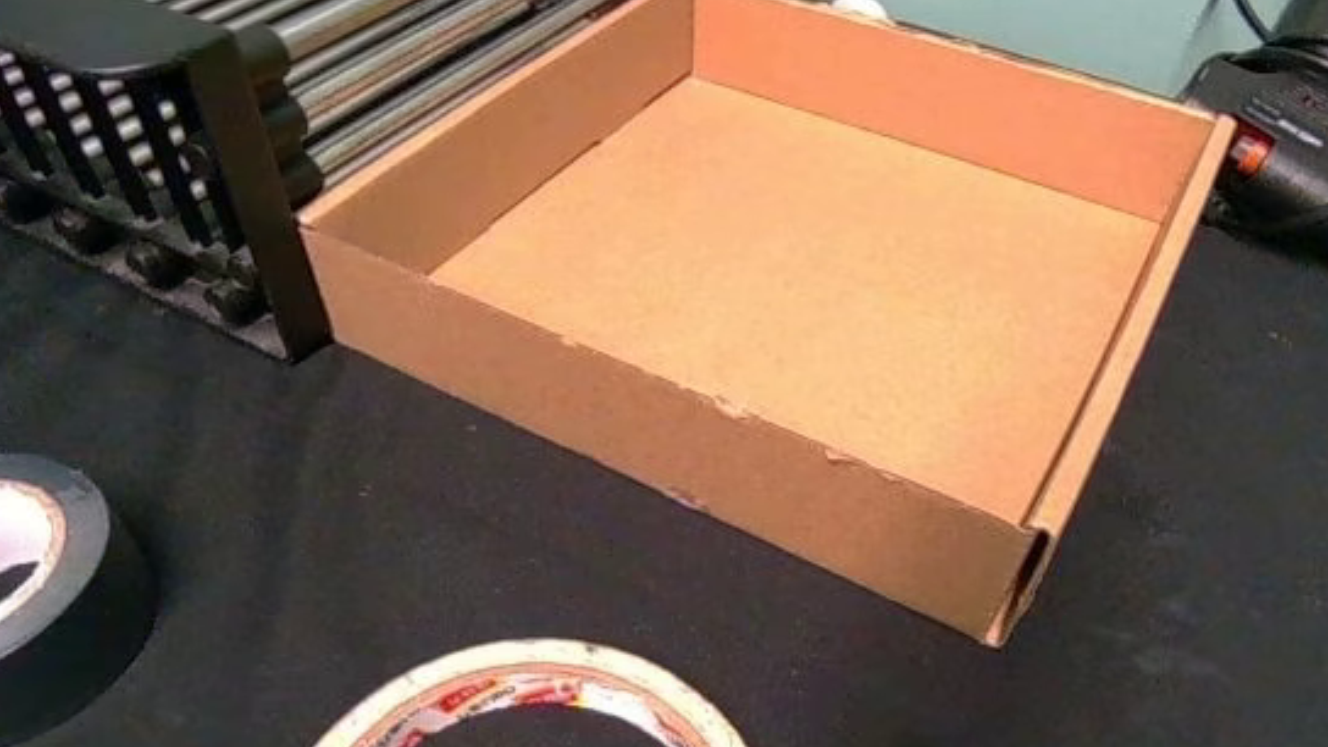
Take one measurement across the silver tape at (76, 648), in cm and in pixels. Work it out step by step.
Real size ≈ 5.8 cm
Edges: (43, 457), (43, 733)
Apparent size = 733 - 457 = 276 px
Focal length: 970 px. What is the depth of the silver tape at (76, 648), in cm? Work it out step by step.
Distance = focal length × real size / apparent size = 970 × 5.8 / 276 = 20.4 cm
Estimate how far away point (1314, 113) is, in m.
0.298
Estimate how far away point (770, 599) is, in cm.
21.8
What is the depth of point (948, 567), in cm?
20.1
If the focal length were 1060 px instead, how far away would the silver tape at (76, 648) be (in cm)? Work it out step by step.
Distance = focal length × real size / apparent size = 1060 × 5.8 / 276 = 22.3 cm
